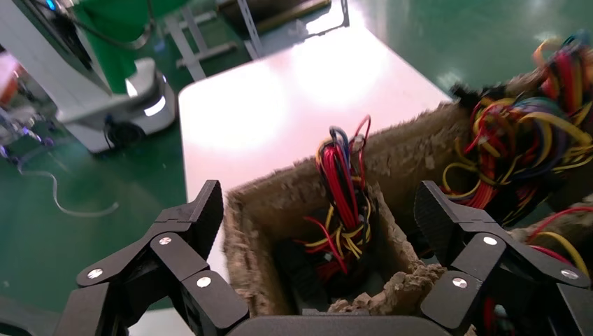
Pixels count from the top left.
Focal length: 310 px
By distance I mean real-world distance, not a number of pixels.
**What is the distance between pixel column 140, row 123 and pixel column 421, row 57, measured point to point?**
Roughly 5.7 feet.

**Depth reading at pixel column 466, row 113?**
Looks like 0.8 feet.

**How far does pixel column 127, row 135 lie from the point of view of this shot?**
It's about 6.2 feet away.

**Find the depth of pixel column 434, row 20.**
Maybe 6.5 feet.

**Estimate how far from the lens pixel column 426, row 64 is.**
Estimated at 5.7 feet.

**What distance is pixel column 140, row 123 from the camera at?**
The camera is 6.1 feet from pixel column 140, row 123.

